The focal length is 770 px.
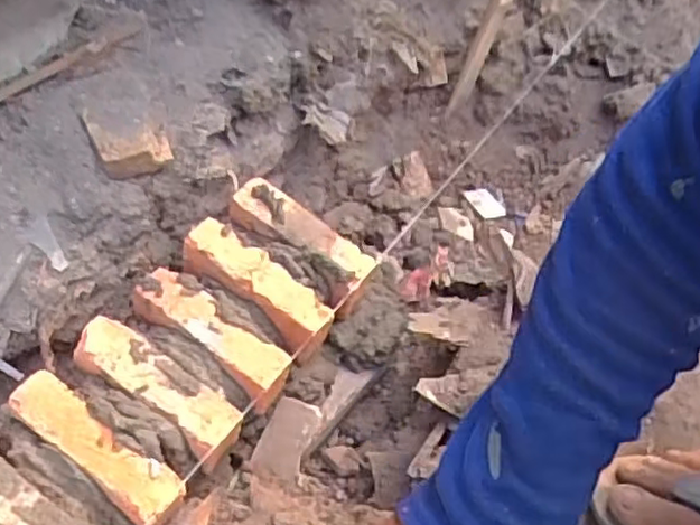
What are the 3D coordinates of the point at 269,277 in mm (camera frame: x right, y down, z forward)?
(-79, 14, 738)

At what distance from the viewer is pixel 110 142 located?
75.7cm

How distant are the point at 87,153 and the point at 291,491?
15.68 inches

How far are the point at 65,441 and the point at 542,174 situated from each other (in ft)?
3.076

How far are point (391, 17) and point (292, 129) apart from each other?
0.276 metres

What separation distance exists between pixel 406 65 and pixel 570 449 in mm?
838

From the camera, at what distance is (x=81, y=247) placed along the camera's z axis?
2.485ft

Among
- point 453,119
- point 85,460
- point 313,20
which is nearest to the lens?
point 85,460

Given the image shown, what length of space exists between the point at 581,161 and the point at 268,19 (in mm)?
596

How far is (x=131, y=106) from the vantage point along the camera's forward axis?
0.790m

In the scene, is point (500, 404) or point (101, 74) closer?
point (500, 404)

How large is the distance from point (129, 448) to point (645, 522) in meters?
0.399

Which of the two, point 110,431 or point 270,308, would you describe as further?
point 270,308

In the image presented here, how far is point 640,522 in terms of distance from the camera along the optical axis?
1.932 feet

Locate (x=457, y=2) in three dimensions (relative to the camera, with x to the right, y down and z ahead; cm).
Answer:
(16.8, -41.6, 126.9)

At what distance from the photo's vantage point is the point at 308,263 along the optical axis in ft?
2.487

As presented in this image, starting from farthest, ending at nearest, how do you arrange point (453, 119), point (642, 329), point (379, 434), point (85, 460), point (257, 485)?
point (453, 119) → point (379, 434) → point (257, 485) → point (85, 460) → point (642, 329)

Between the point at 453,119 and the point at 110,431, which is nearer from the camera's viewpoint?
the point at 110,431

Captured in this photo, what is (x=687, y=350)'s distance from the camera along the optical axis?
376mm

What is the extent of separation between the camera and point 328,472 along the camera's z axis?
32.67 inches

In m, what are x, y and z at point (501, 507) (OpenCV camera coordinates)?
(0.072, 0.118, 0.377)

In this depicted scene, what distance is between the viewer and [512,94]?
51.39 inches

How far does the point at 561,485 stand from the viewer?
37.1 centimetres
